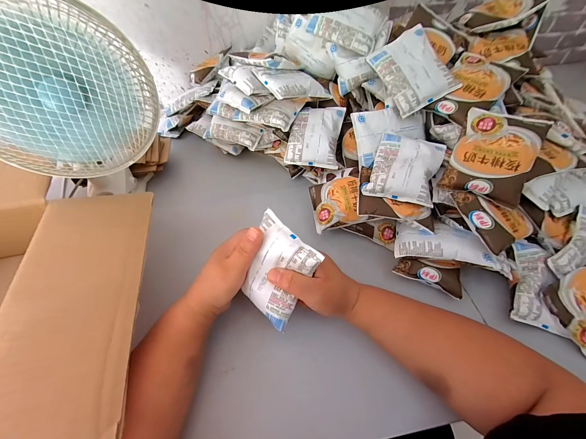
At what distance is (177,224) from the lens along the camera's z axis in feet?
1.450

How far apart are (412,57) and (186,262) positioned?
1.673 feet

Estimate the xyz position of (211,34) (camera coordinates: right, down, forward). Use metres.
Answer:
(-0.205, -0.463, 0.625)

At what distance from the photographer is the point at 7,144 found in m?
0.291

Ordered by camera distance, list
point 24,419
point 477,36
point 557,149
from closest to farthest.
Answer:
point 24,419, point 557,149, point 477,36

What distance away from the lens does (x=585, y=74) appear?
87.6 centimetres

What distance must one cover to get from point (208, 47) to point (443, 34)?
538 millimetres

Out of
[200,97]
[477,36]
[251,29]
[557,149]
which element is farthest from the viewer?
[251,29]

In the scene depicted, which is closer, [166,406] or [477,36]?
[166,406]

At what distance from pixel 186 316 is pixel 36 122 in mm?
278

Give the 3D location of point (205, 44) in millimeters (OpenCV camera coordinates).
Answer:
(-225, -448, 638)

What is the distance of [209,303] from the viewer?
0.960 ft

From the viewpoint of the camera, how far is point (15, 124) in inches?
10.86

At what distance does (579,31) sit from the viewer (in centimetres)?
79.7

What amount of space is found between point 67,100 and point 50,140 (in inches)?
2.10

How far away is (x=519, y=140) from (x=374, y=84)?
240 mm

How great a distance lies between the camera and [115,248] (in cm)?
31.4

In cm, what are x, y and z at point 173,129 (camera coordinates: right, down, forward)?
(-30.0, -22.4, 62.4)

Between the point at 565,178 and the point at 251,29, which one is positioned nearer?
the point at 565,178

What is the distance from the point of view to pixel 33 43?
26.0 centimetres

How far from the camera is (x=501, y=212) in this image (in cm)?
34.4

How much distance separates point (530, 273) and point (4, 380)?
0.596m

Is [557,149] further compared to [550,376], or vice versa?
[557,149]
